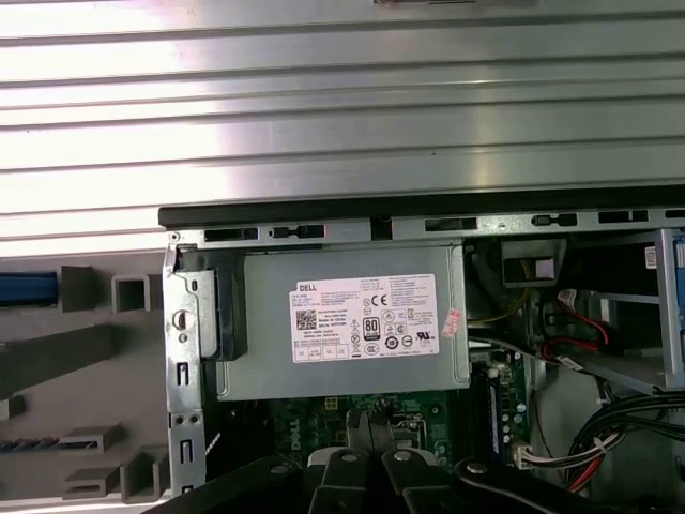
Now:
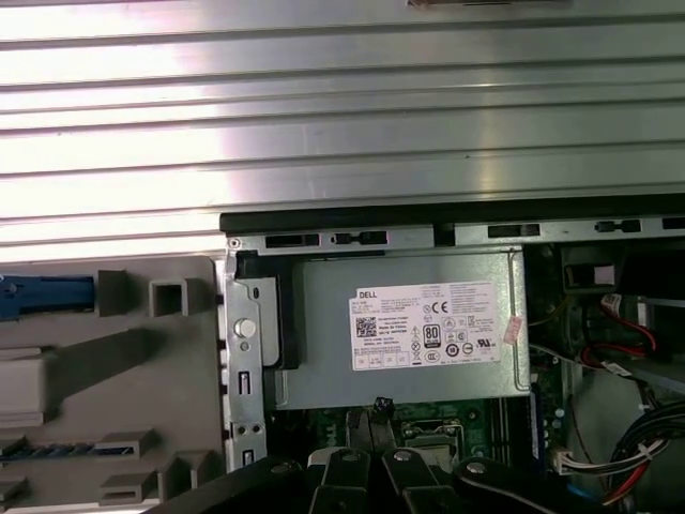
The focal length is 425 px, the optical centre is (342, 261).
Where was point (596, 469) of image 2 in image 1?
[554, 463]
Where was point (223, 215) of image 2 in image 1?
[162, 209]
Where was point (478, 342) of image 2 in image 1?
[418, 334]
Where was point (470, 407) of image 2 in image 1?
[433, 402]
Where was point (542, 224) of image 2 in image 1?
[479, 218]
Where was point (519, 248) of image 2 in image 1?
[459, 242]
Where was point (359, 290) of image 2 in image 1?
[299, 283]
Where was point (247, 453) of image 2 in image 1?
[185, 443]
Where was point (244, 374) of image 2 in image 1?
[183, 365]
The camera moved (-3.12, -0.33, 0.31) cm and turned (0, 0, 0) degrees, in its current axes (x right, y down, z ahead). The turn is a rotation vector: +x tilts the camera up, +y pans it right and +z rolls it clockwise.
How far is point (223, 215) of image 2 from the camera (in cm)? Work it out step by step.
In image 1: (162, 209)
Lens distortion: small
With the camera's turn undone = (162, 209) rotated by (0, 0, 0) degrees = (162, 209)
Disparity in x = 162 - 223 = -61 px
Pixels from centre = 162 - 342 = -180 px
Depth = (focal length * move right - pixels from centre * move ahead) / disparity = (425 * (-3.12) - (-180) * 0.31) / (-61) = (-1326 - (-55.8)) / (-61) = -1270.2 / (-61) = 20.8 cm
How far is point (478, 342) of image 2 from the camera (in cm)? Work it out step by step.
In image 1: (418, 334)
Lens distortion: small
With the camera's turn undone = (418, 334) rotated by (0, 0, 0) degrees = (418, 334)
Disparity in x = 418 - 478 = -60 px
Pixels from centre = 418 - 342 = 76 px
Depth = (focal length * move right - pixels from centre * move ahead) / disparity = (425 * (-3.12) - 76 * 0.31) / (-60) = (-1326 - 23.56) / (-60) = -1349.56 / (-60) = 22.5 cm
